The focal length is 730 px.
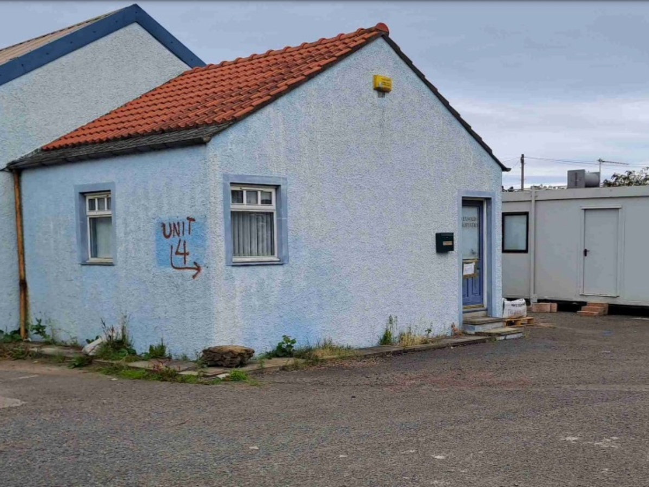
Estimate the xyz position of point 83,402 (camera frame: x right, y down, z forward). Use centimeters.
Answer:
(-258, 170, 783)

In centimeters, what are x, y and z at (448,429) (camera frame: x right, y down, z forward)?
(113, 169, 661)

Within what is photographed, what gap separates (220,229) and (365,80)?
3.64m

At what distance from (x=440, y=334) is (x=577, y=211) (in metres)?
6.72

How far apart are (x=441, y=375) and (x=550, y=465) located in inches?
153

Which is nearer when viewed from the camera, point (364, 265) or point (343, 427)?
point (343, 427)

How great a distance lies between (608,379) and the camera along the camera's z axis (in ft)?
30.0

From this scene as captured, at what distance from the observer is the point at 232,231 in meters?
9.97

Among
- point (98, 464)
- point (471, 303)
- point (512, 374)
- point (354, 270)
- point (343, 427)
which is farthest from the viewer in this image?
point (471, 303)

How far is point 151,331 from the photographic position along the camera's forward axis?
10274mm

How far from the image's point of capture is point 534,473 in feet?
17.7

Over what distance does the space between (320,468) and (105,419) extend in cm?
258

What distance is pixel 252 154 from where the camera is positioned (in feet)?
32.9

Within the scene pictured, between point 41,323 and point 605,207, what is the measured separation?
41.0 feet

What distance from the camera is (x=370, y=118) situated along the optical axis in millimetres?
11642

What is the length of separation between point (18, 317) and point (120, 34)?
18.0 feet

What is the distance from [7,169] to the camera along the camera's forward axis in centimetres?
1219

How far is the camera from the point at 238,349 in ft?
30.6

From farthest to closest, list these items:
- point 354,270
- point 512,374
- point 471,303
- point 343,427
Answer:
point 471,303, point 354,270, point 512,374, point 343,427

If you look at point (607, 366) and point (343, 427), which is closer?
point (343, 427)

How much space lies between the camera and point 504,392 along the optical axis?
27.4 ft

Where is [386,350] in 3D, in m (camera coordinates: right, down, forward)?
(0.94, 1.63, 11.11)
